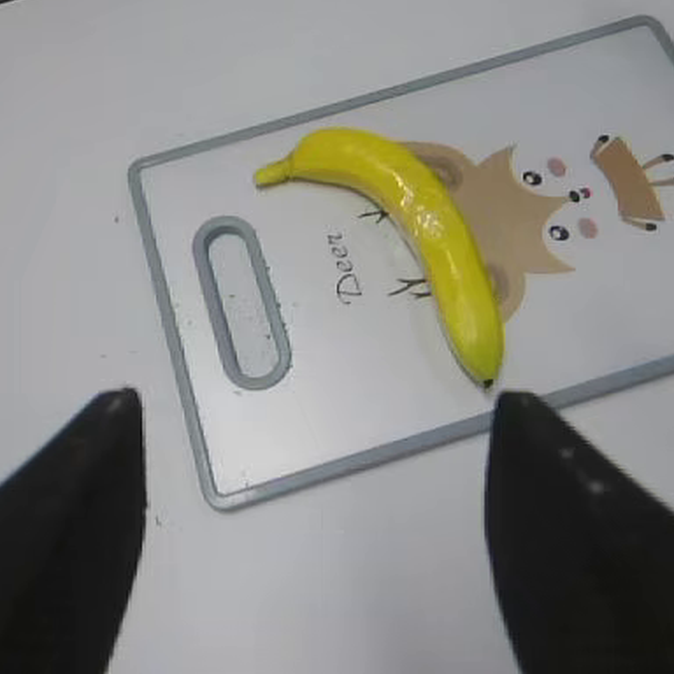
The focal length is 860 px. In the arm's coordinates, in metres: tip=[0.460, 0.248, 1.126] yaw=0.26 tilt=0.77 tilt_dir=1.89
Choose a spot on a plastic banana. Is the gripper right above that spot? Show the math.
Plastic banana: pixel (422, 232)
Spot straight below the gripper: (345, 560)
Gap right in the picture ≈ 0.047 m
Gap up in the picture ≈ 0.173 m
Picture right, in the arm's axes = (cos(yaw), sin(yaw)) = (cos(0.26), sin(0.26)) = (0.966, 0.257)
Picture up, in the arm's axes = (-sin(yaw), cos(yaw)) = (-0.257, 0.966)
Move = gap right * picture right + gap up * picture up = 0.047 * (0.966, 0.257) + 0.173 * (-0.257, 0.966) = (0.001, 0.179) m
Target = tip + move = (0.460, 0.248) + (0.001, 0.179) = (0.461, 0.427) m
Length of the move = sqrt(0.001^2 + 0.179^2) = 0.179 m
Lined up (within 0.02 m)? 0.179 >= 0.02, so no
